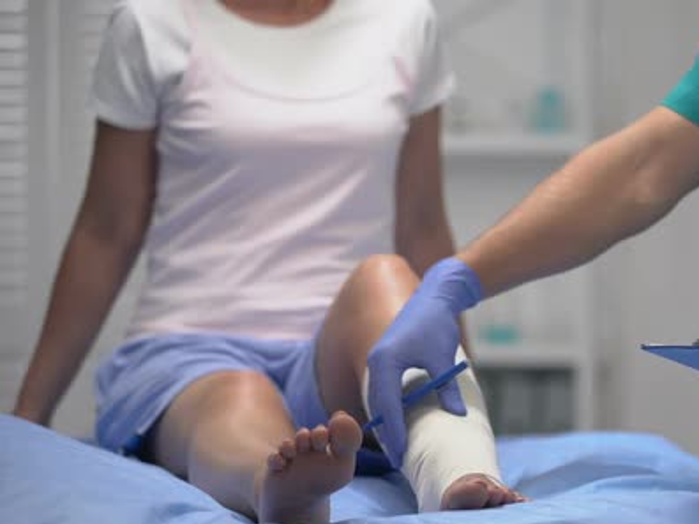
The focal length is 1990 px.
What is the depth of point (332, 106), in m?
2.721
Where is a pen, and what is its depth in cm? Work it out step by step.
Position in the image: (420, 392)
Opposite edges: (362, 431), (468, 364)
Span in the image = sqrt((468 - 362)^2 + (431 - 364)^2) = 125 px
Real span ≈ 13.7 cm
Distance = focal length * real span / span in the image = 1990 * 13.7 / 125 = 218.1 cm
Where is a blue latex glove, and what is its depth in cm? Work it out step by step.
Position in the image: (420, 348)
Opposite edges: (383, 450), (458, 260)
Span in the image = sqrt((458 - 383)^2 + (450 - 260)^2) = 204 px
Real span ≈ 22.6 cm
Distance = focal length * real span / span in the image = 1990 * 22.6 / 204 = 220.5 cm
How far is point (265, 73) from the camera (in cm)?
272.5
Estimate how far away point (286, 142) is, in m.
2.684
